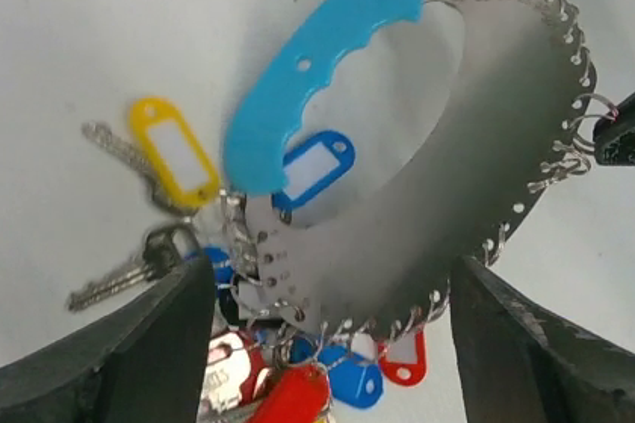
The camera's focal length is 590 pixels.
Hey, how wide's the yellow key located at <186, 172>?

Around 2.1 centimeters

how big is the yellow key located at <186, 172> lengthwise

Around 4.9 centimeters

What depth would a depth sensor at the camera report for the yellow key located at <186, 172>?

Around 23.8 centimeters

